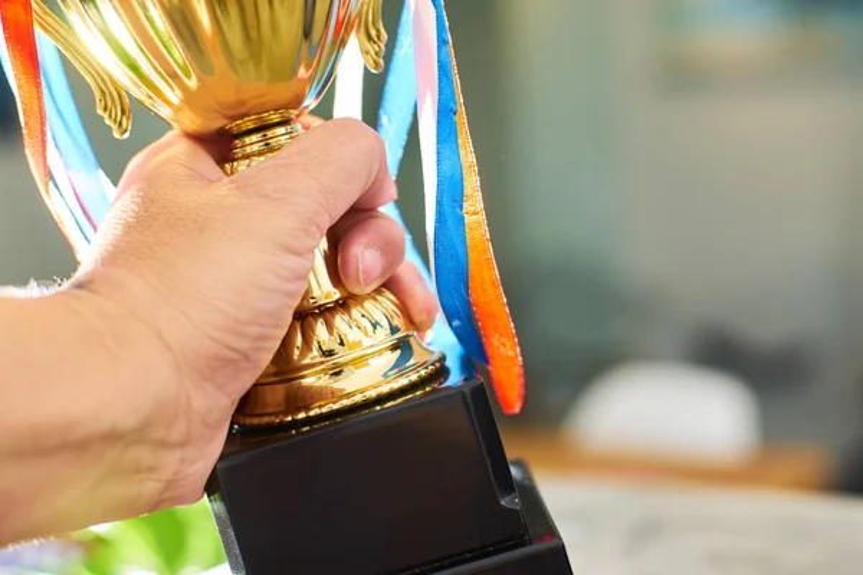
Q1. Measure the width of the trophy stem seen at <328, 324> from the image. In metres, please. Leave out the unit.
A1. 0.054

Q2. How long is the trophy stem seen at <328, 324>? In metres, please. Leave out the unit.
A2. 0.088

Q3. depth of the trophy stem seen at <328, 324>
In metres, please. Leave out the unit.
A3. 0.370

